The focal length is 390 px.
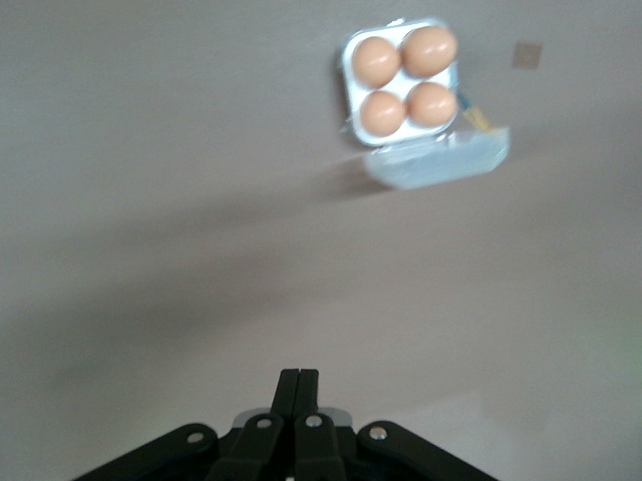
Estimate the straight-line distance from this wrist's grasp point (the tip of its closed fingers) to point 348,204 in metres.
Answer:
0.28

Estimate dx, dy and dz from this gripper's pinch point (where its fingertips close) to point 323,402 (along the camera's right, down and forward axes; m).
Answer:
(0.010, 0.140, 0.334)

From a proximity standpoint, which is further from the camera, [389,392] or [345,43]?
[389,392]

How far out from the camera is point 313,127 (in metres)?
0.39

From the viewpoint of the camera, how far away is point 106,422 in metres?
0.46

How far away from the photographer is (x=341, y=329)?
0.47m

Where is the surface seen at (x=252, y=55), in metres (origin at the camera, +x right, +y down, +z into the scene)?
(-0.067, -0.176, 0.359)

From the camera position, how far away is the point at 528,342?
1.684ft

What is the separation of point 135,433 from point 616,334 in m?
0.65

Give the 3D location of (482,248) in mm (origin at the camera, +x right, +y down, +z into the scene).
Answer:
(186, 4, 457)

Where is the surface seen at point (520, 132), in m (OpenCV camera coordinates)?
(0.212, -0.122, 0.419)

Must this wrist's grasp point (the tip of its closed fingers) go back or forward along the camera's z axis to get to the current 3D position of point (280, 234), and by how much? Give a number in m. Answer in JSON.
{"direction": "forward", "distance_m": 0.254}

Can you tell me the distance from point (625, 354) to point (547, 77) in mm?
407

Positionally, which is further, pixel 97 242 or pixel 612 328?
pixel 612 328

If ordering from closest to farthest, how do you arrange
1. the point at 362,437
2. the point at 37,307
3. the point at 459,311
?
the point at 362,437 < the point at 37,307 < the point at 459,311

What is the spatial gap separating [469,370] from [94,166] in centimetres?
50.0

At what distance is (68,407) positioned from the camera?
448 mm

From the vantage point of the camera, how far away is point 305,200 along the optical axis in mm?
411

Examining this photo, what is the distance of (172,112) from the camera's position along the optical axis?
0.36 metres

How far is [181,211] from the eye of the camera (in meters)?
0.40

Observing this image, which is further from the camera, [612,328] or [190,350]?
[612,328]

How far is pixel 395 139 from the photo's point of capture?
374 millimetres

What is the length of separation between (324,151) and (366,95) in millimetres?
70

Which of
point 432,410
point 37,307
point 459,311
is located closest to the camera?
point 37,307

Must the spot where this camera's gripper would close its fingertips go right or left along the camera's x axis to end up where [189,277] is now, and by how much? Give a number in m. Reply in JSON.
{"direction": "left", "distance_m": 0.135}

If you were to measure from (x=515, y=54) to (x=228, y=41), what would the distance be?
11.19 inches

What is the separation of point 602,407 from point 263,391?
0.50 meters
